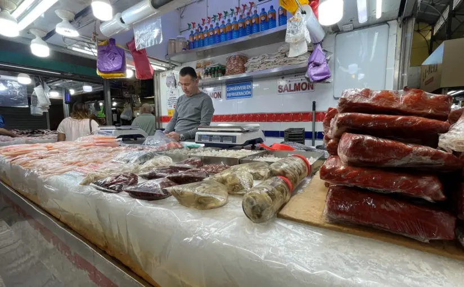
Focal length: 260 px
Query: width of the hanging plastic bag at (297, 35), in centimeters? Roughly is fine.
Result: about 16 cm
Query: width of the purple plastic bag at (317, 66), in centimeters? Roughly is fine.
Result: about 16 cm
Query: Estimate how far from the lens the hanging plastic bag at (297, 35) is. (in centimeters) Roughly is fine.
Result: about 173 cm
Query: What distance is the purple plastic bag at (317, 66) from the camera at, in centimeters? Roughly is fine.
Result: about 212 cm
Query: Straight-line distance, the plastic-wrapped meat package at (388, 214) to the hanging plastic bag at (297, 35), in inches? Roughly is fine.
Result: about 58 in
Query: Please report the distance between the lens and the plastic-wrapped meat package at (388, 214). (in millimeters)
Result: about 549 mm
